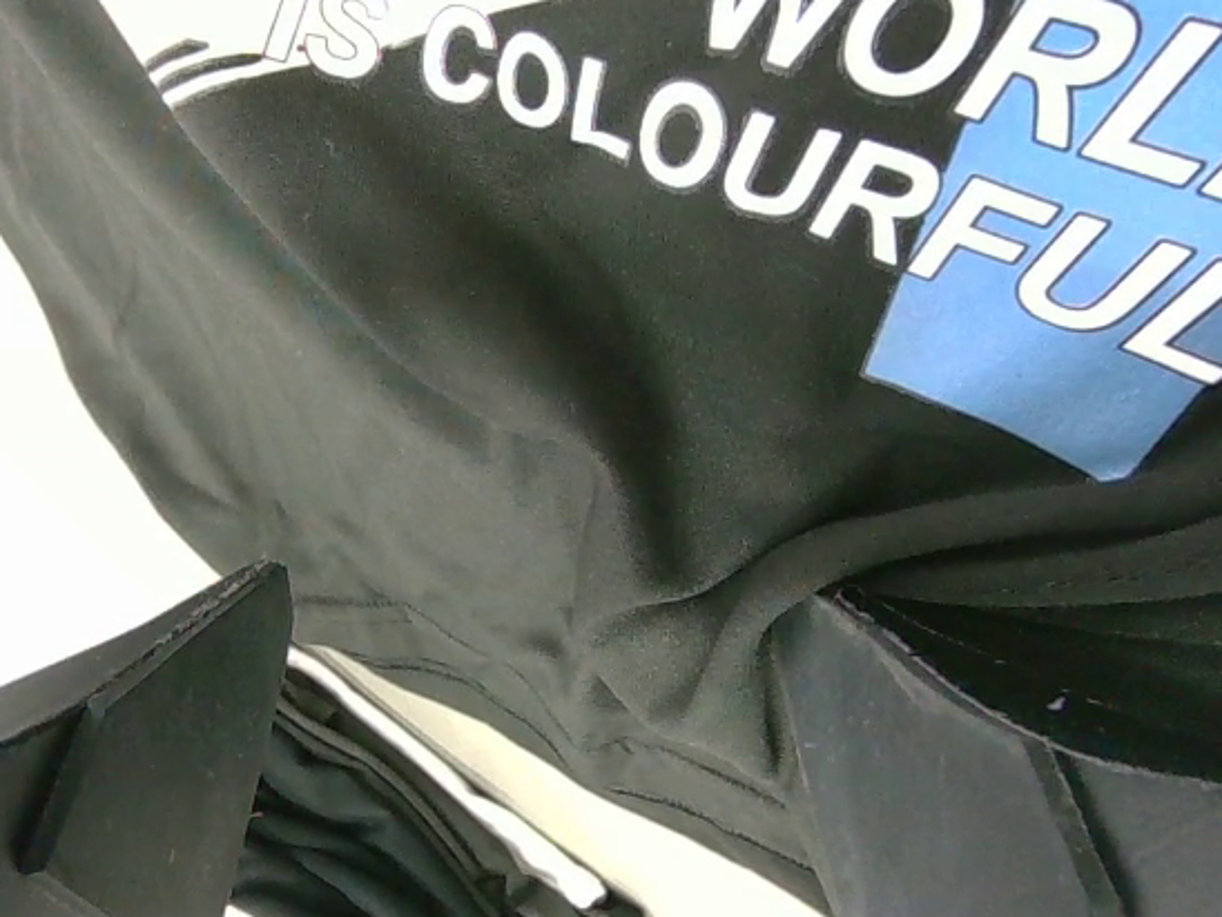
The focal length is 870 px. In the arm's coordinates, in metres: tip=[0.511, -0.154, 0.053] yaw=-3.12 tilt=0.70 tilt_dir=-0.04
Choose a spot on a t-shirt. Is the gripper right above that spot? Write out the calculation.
T-shirt: pixel (596, 300)
Spot straight below the gripper: (583, 526)
Error right in the image ≈ -0.003 m
Error up in the image ≈ 0.045 m
Image right, in the arm's axes = (cos(yaw), sin(yaw)) = (cos(-3.12), sin(-3.12)) = (-1.000, -0.022)
Image up, in the arm's axes = (-sin(yaw), cos(yaw)) = (0.022, -1.000)
Move = error right · image right + error up · image up = -0.003 · (-1.000, -0.022) + 0.045 · (0.022, -1.000) = (0.004, -0.045) m
New position = tip + move = (0.511, -0.154) + (0.004, -0.045) = (0.515, -0.199) m
Distance to move = √(0.004² + (-0.045)²) = 0.045 m
Lined up (within 0.02 m)? 0.045 ≥ 0.02, so no
